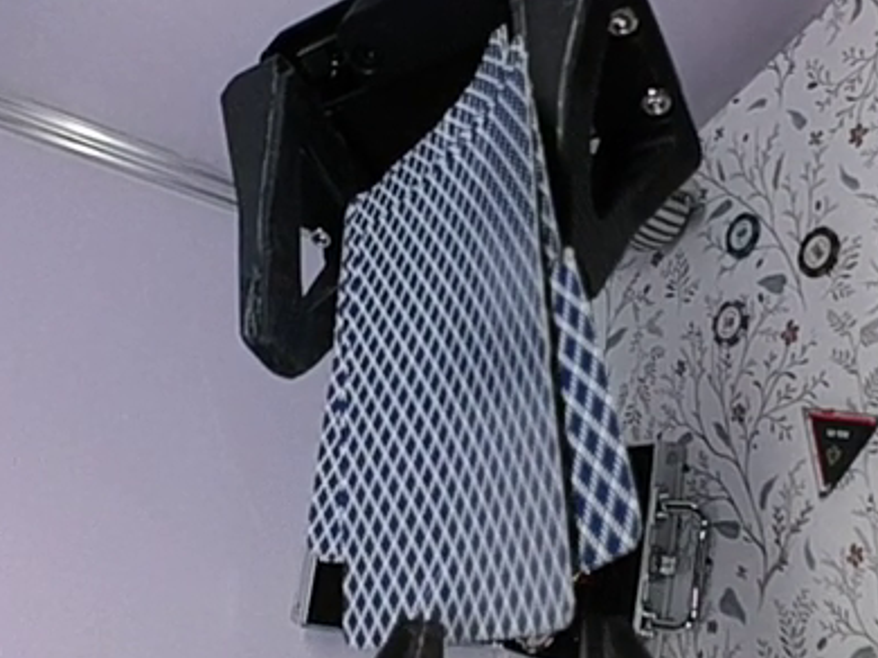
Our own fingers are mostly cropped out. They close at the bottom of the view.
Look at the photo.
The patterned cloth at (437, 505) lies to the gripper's left.
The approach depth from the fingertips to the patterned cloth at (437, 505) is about 2.2cm.
